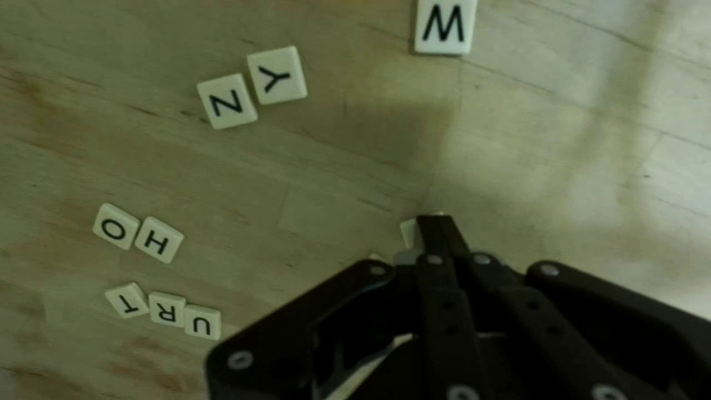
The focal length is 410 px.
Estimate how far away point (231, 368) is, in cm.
8.3
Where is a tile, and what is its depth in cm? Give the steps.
Pixel: (275, 64)
Edges: (272, 50), (282, 101)
Apparent size = √((282 − 272)² + (101 − 50)²) = 52 px
True size ≈ 1.8 cm
Distance = focal length × true size / apparent size = 410 × 1.8 / 52 = 14.2 cm
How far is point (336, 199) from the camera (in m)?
0.176
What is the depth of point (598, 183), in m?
0.158
